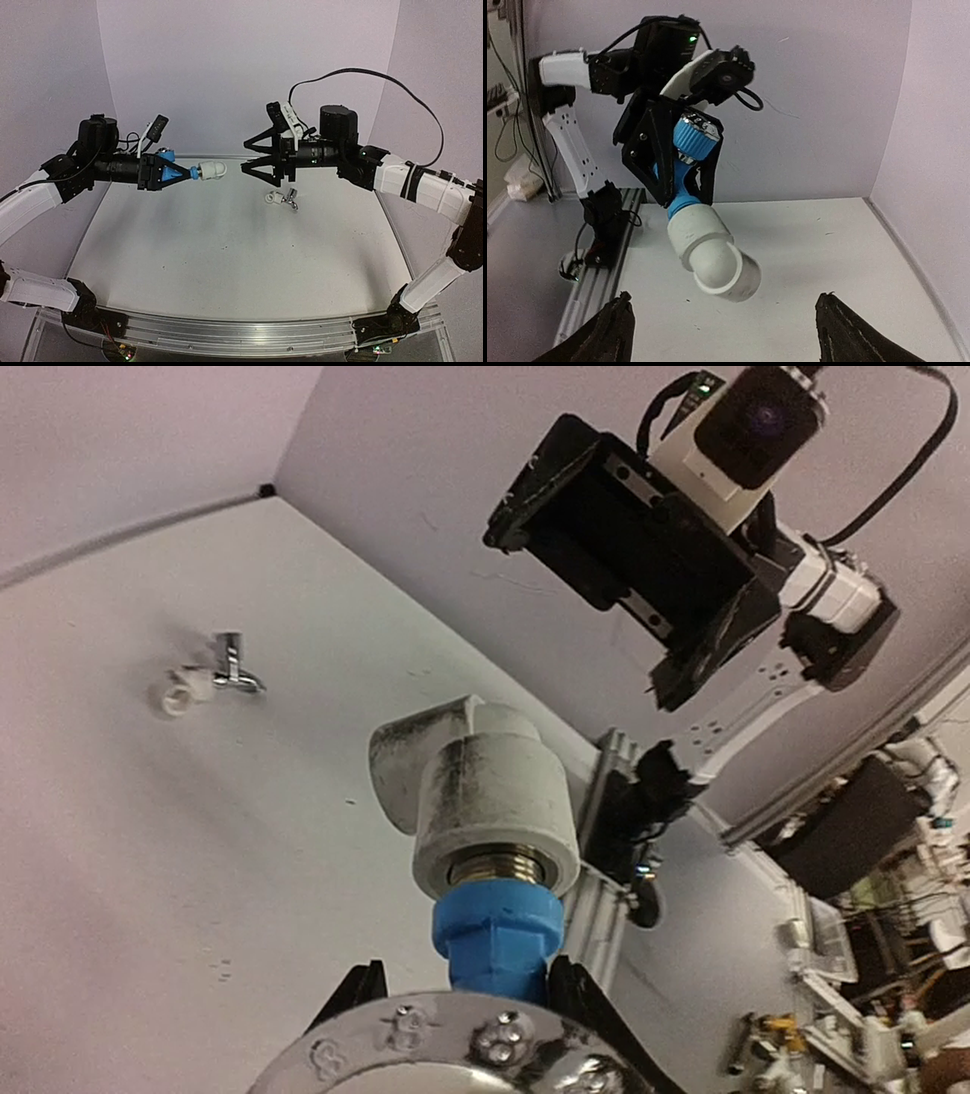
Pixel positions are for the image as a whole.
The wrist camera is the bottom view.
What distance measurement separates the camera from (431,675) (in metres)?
0.710

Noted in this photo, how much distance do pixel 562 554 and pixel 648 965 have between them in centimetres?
53.4

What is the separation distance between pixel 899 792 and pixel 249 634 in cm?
163.1

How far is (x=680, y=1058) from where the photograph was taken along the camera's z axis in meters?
0.486

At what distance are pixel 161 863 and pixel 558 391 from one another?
2.365 feet

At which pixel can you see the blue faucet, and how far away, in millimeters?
(497, 930), 92 millimeters

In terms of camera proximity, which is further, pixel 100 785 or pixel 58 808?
pixel 100 785

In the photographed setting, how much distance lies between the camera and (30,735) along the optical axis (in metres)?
0.345

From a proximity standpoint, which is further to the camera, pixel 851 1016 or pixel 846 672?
pixel 851 1016

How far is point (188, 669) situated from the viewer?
443mm

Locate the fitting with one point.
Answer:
(477, 797)

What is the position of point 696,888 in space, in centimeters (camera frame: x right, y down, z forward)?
(34.4, 25.6, 71.3)

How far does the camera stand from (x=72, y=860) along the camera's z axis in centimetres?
31.3

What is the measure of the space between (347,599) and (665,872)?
604 mm

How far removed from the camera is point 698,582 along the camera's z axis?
0.209 m

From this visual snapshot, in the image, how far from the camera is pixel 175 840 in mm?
379

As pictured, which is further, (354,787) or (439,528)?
(439,528)

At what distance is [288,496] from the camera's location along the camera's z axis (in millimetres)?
833

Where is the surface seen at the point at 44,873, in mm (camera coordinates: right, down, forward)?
(-333, 118, 292)
